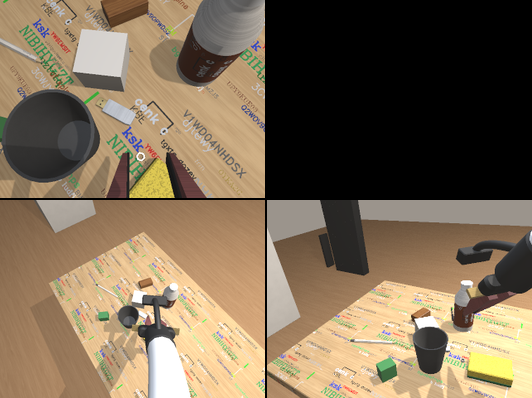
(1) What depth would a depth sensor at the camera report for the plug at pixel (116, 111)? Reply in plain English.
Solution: The plug at pixel (116, 111) appears at a camera distance of 259 mm.
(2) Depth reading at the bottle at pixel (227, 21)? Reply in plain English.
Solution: The photo places the bottle at pixel (227, 21) at a depth of 161 mm.
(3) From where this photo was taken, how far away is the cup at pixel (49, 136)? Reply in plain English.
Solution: The distance between the lens and the cup at pixel (49, 136) is 238 mm.
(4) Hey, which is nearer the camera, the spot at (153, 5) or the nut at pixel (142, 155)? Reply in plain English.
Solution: Out of the spot at (153, 5) and the nut at pixel (142, 155), closest to the camera is the nut at pixel (142, 155).
